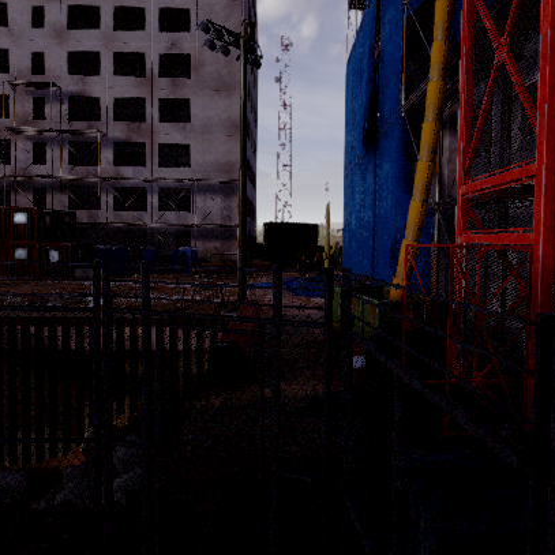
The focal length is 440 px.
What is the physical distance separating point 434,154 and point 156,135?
3406 cm

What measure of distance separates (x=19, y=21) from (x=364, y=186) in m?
36.3

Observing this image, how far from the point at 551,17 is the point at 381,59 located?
16014 millimetres

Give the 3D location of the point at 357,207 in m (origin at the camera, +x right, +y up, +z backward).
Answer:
(4.86, 4.22, -25.68)

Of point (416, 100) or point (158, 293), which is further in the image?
point (158, 293)

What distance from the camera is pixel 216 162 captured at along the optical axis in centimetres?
3973

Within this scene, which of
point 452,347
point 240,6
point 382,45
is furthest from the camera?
point 240,6

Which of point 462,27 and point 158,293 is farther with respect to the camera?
point 158,293

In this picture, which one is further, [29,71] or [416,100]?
[29,71]

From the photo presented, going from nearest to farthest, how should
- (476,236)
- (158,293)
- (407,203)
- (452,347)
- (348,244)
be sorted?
(452,347) < (476,236) < (407,203) < (158,293) < (348,244)

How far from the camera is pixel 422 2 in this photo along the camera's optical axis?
14.7 m

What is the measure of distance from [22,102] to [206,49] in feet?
56.1

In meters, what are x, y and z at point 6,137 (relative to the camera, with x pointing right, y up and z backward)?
(-24.17, 12.70, -39.93)

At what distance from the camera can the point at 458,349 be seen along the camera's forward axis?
560cm

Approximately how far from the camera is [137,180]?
131 feet

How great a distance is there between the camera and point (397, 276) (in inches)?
431

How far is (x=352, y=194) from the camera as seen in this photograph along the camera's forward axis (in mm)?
27745

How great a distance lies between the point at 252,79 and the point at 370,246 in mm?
36533

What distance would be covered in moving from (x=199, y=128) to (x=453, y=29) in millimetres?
31639

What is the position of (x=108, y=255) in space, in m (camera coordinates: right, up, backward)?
(-13.56, 1.88, -36.02)

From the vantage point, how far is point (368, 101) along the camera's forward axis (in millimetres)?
20498

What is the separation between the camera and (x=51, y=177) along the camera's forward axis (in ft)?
126

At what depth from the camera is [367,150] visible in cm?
2104
